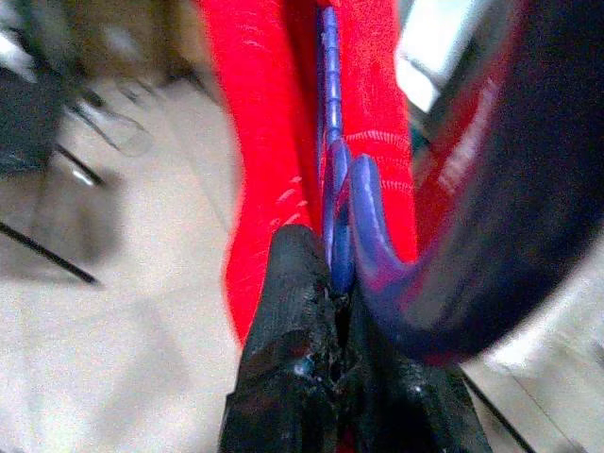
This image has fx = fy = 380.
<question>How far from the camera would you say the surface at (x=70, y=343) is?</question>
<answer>85.7 centimetres</answer>
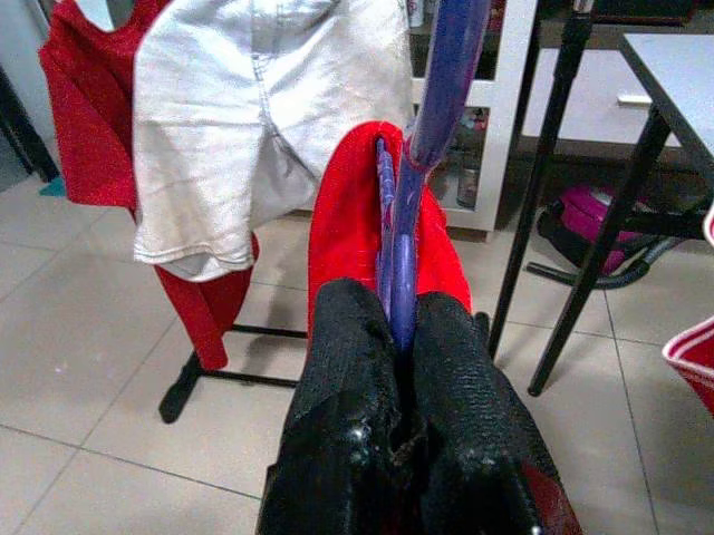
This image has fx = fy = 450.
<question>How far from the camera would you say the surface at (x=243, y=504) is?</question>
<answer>81.4 centimetres</answer>
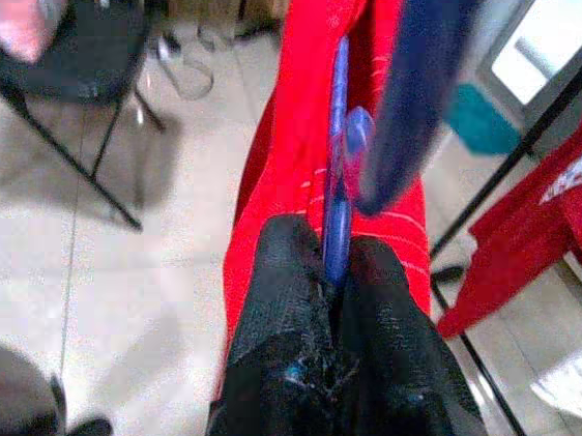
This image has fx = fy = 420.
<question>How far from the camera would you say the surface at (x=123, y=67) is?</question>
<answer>84.2 centimetres</answer>
